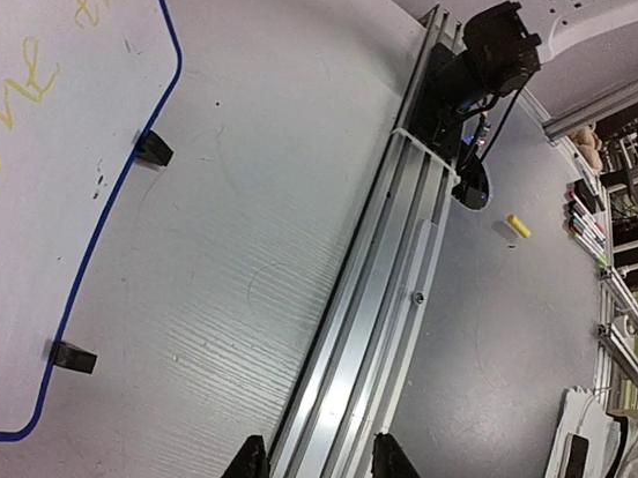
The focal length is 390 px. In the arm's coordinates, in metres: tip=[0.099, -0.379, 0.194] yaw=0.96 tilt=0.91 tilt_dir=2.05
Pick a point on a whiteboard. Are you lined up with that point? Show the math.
Whiteboard: pixel (73, 65)
Spot straight below the gripper: (185, 401)
Offset right in the picture: about -0.106 m
Offset up in the picture: about 0.165 m
Picture right, in the arm's axes = (cos(yaw), sin(yaw)) = (cos(0.96), sin(0.96)) = (0.574, 0.819)
Picture up, in the arm's axes = (-sin(yaw), cos(yaw)) = (-0.819, 0.574)
Move = offset right * picture right + offset up * picture up = -0.106 * (0.574, 0.819) + 0.165 * (-0.819, 0.574) = (-0.196, 0.008) m
Goal = tip + move = (0.099, -0.379) + (-0.196, 0.008) = (-0.097, -0.371) m
Distance to move = sqrt((-0.196)^2 + 0.008^2) = 0.196 m
Lined up (within 0.02 m)? 0.196 >= 0.02, so no
